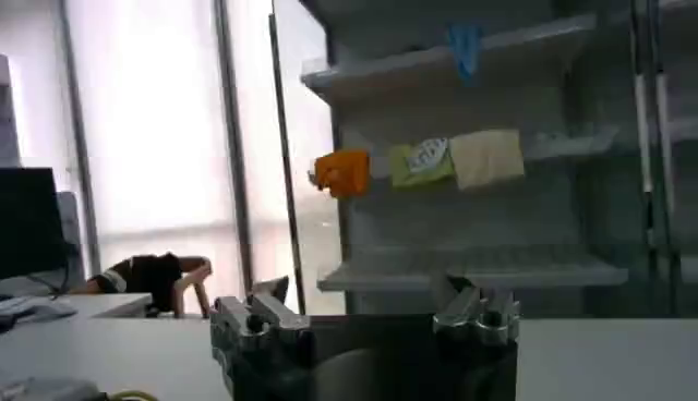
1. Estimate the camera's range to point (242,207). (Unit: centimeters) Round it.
202 cm.
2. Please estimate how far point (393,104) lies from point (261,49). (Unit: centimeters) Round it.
89 cm.
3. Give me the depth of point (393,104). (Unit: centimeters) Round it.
151 cm.
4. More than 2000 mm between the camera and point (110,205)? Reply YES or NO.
YES.
